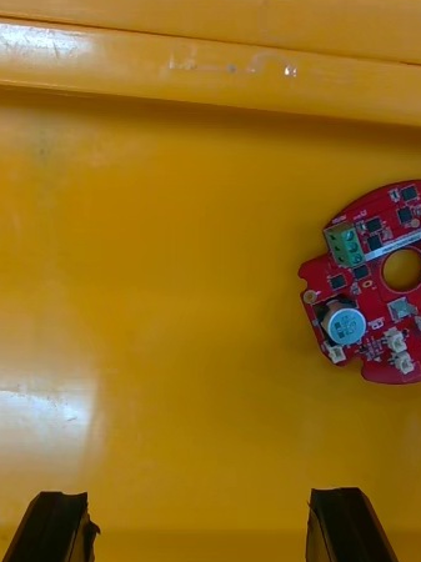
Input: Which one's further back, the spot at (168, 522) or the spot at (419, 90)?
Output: the spot at (168, 522)
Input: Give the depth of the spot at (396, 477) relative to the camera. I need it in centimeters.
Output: 27.1 centimetres
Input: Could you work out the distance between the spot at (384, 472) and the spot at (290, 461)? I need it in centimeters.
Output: 5.4 centimetres
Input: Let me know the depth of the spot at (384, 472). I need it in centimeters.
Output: 26.8 centimetres
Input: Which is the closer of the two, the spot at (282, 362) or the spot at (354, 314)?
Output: the spot at (354, 314)
